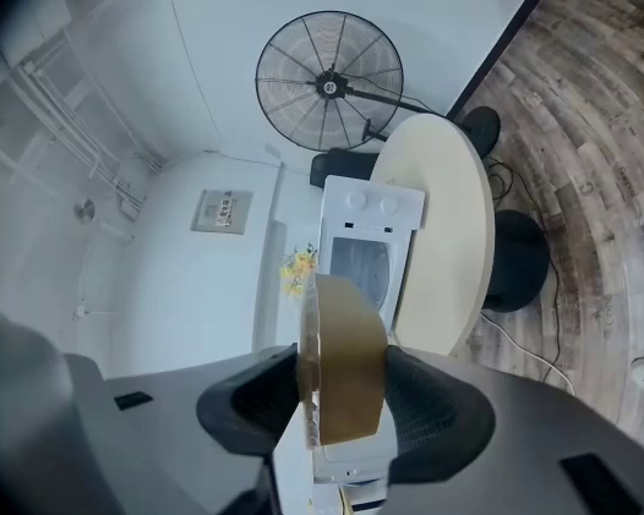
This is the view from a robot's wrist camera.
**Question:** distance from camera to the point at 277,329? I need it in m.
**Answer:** 1.55

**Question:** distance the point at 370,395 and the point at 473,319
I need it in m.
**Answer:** 0.30

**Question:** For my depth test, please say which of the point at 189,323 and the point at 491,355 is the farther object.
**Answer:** point at 189,323

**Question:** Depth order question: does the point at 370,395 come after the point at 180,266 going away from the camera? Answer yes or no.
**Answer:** no

